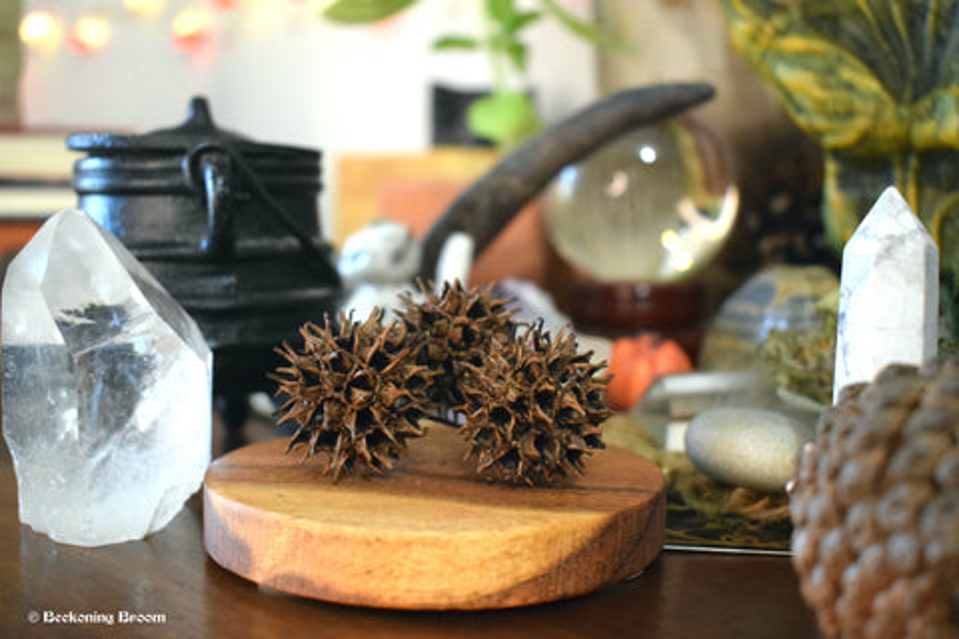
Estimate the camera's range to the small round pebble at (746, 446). 408 mm
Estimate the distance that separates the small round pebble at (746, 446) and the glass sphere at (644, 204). 216 mm
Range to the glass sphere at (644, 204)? 608 mm
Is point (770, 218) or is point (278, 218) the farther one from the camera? point (770, 218)
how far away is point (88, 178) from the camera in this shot 443 mm
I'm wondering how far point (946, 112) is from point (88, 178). 265 mm
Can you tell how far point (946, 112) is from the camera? 457 mm
